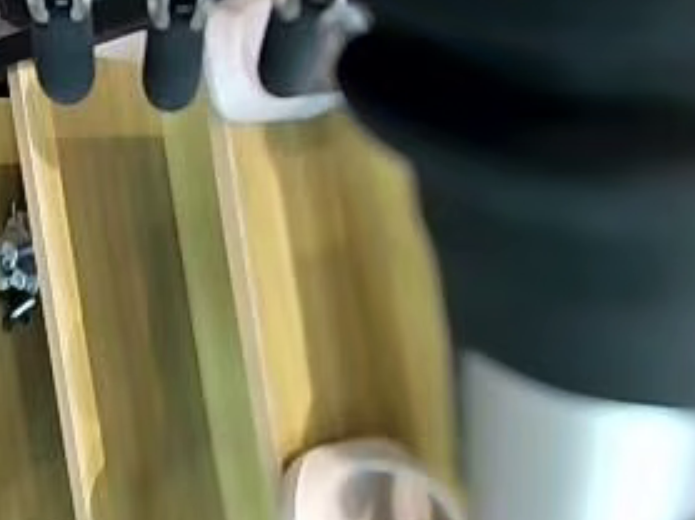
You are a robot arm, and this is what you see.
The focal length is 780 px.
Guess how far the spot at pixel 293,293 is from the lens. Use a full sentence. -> The spot at pixel 293,293 lies at roughly 661 mm from the camera.
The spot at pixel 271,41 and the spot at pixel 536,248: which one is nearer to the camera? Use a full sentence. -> Comparing the spot at pixel 271,41 with the spot at pixel 536,248, the nearer to the camera is the spot at pixel 536,248.
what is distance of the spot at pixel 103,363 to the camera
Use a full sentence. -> From the viewpoint of this photo, the spot at pixel 103,363 is 686 mm away.
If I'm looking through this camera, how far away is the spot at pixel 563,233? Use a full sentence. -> The spot at pixel 563,233 lies at roughly 64 mm from the camera.
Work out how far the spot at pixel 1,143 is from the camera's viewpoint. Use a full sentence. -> Relative to the camera, the spot at pixel 1,143 sits at a depth of 824 mm.
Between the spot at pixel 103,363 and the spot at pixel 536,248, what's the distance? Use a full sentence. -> The spot at pixel 103,363 and the spot at pixel 536,248 sit about 669 mm from each other.
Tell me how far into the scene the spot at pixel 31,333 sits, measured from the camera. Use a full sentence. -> From where the picture was taken, the spot at pixel 31,333 is about 857 mm away.
